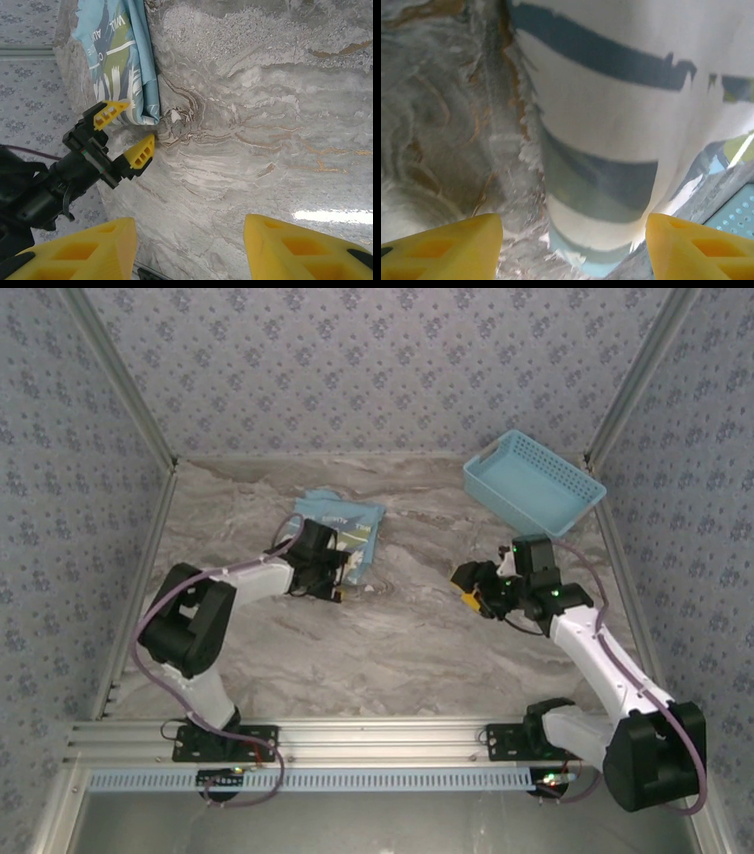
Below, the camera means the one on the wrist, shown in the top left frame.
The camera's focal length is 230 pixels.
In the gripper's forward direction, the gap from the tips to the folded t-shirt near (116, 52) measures 29.2 cm.
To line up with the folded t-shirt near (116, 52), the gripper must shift left.
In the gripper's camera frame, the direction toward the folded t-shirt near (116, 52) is up.
